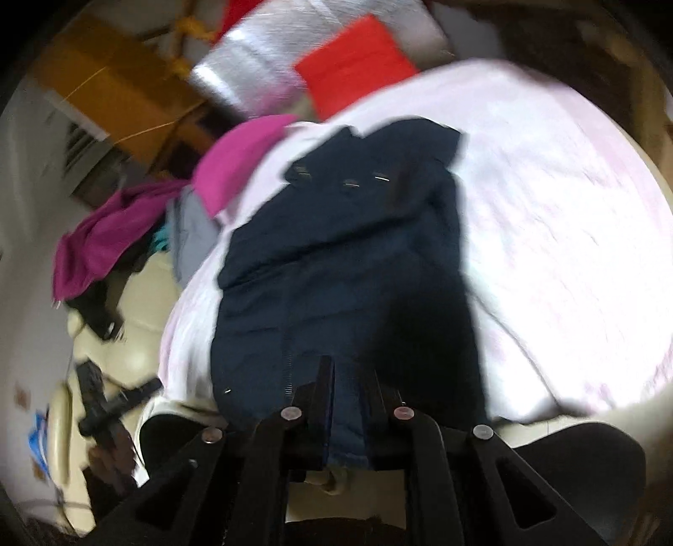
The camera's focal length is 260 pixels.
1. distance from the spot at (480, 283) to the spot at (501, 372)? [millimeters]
78 mm
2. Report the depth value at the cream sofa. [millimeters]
699 mm
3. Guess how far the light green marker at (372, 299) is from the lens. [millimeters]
I don't see the light green marker anywhere in the frame.
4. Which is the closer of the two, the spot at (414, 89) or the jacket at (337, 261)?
The jacket at (337, 261)
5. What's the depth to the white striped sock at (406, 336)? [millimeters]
I can't answer that: there isn't a white striped sock in the photo.
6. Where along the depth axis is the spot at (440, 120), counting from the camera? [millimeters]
379 mm
